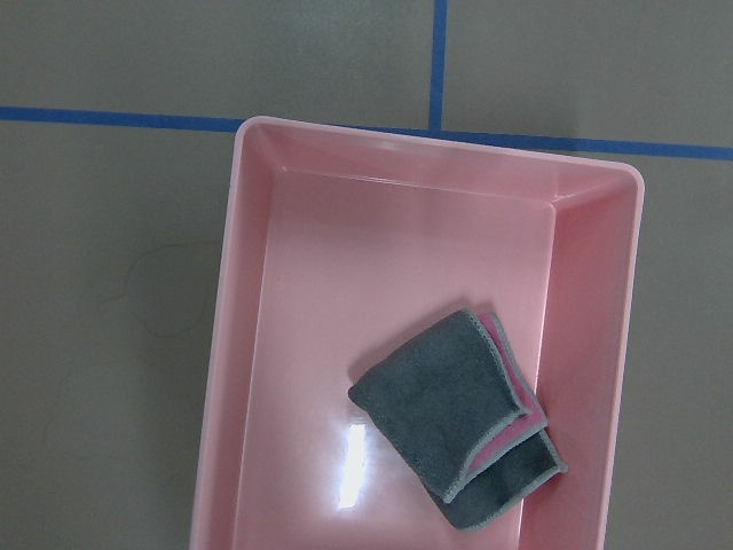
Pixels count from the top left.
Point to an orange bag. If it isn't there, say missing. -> missing
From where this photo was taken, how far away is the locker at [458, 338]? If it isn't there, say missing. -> missing
Find a pink bin. Give the pixel, then the depth in cm. If it isn't there, say missing. -> [590, 345], 35.6 cm
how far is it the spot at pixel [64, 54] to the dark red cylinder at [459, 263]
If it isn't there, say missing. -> missing
